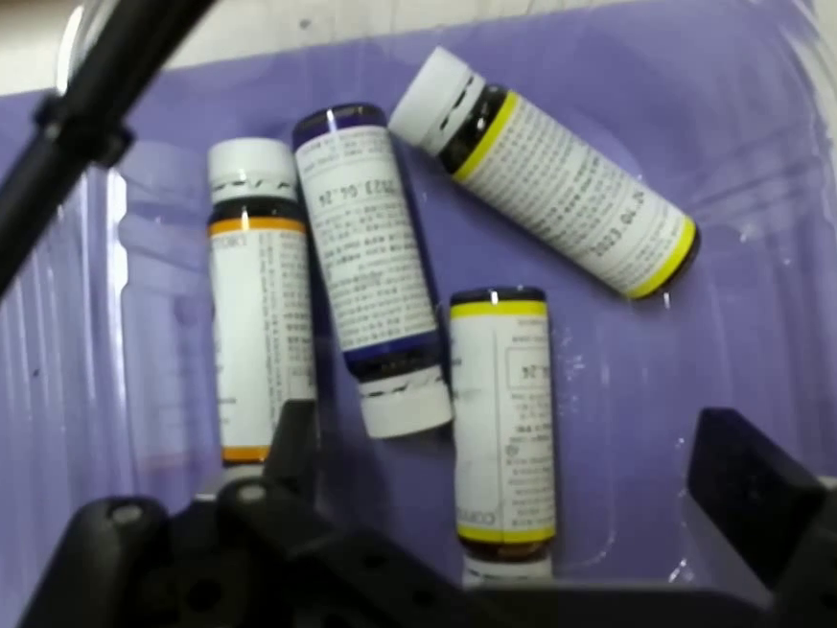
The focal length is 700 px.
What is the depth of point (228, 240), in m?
0.172
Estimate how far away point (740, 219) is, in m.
0.193
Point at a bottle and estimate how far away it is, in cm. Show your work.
Pixel: (521, 161)
Edge pixels: (411, 82), (679, 275)
Span in the image = √((679 - 411)² + (275 - 82)²) = 330 px
Actual span ≈ 7.9 cm
Distance = focal length · actual span / span in the image = 700 · 7.9 / 330 = 16.8 cm
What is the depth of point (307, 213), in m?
0.180
